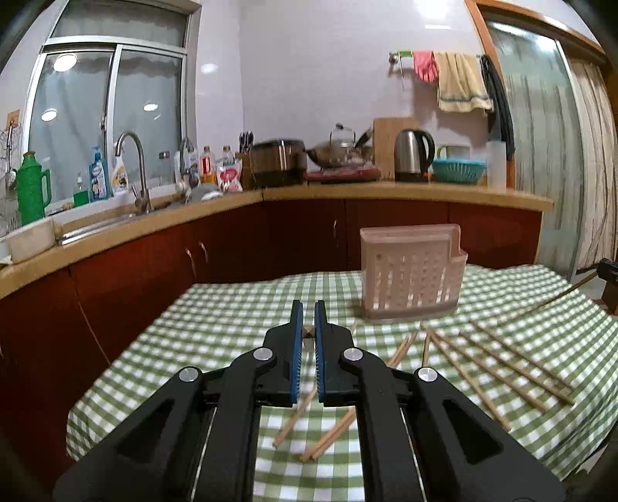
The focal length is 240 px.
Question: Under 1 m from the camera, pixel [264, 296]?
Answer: Yes.

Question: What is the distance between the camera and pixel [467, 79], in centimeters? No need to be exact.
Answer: Roughly 75 cm.

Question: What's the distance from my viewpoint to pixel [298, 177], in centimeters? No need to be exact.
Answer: Roughly 110 cm.

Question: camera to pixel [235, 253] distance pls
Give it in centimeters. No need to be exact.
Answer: Roughly 85 cm.

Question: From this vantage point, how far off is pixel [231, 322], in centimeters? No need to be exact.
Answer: Roughly 40 cm.

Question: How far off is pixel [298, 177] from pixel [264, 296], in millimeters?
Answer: Roughly 756 mm.

